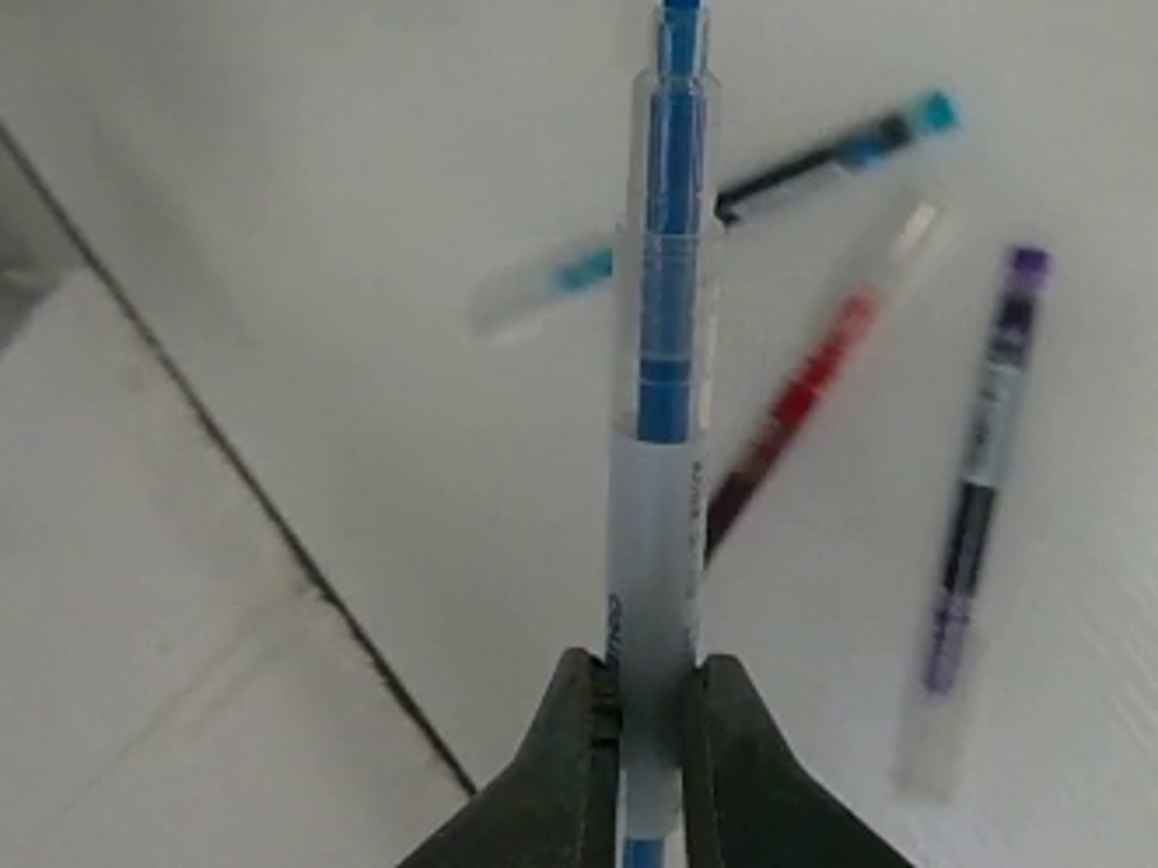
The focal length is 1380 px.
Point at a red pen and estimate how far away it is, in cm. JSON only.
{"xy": [907, 229], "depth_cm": 34.2}
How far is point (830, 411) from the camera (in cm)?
35.2
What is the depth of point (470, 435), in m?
0.388
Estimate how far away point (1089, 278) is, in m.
0.329
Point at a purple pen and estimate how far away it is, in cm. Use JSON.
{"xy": [998, 386], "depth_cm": 33.1}
